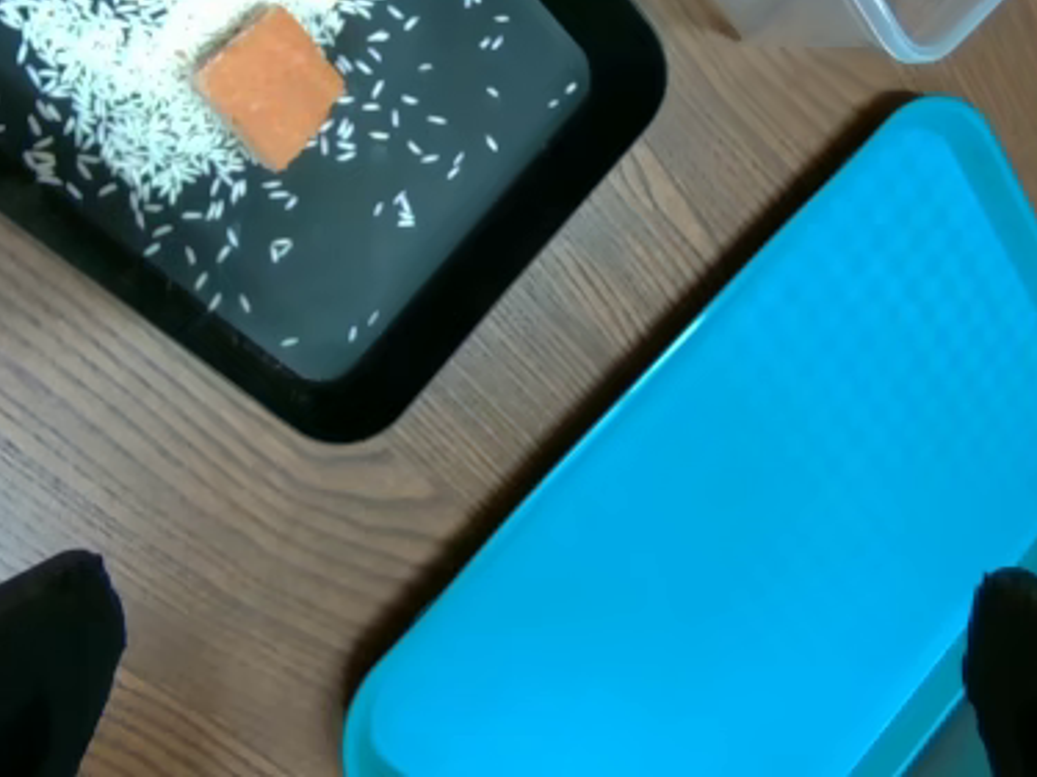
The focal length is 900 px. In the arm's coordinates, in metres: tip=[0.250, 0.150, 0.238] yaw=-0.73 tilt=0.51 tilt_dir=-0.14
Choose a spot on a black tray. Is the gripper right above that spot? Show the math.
Black tray: pixel (335, 385)
Spot straight below the gripper: (248, 262)
Offset right in the image ~ 0.028 m
Offset up in the image ~ -0.048 m
Image right, in the arm's axes = (cos(yaw), sin(yaw)) = (cos(-0.73), sin(-0.73)) = (0.745, -0.667)
Image up, in the arm's axes = (-sin(yaw), cos(yaw)) = (0.667, 0.745)
Move = offset right * image right + offset up * image up = 0.028 * (0.745, -0.667) + (-0.048) * (0.667, 0.745) = (-0.011, -0.054) m
Goal = tip + move = (0.250, 0.150) + (-0.011, -0.054) = (0.239, 0.096) m
Length of the move = sqrt((-0.011)**2 + (-0.054)**2) = 0.055 m
Lined up (within 0.02 m)? 0.055 >= 0.02, so no
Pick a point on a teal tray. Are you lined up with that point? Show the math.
Teal tray: pixel (864, 446)
Spot straight below the gripper: (248, 262)
Offset right in the image ~ 0.292 m
Offset up in the image ~ -0.110 m
Image right, in the arm's axes = (cos(yaw), sin(yaw)) = (cos(-0.73), sin(-0.73)) = (0.745, -0.667)
Image up, in the arm's axes = (-sin(yaw), cos(yaw)) = (0.667, 0.745)
Move = offset right * image right + offset up * image up = 0.292 * (0.745, -0.667) + (-0.110) * (0.667, 0.745) = (0.144, -0.277) m
Goal = tip + move = (0.250, 0.150) + (0.144, -0.277) = (0.394, -0.127) m
Length of the move = sqrt(0.144**2 + (-0.277)**2) = 0.312 m
Lined up (within 0.02 m)? 0.312 >= 0.02, so no
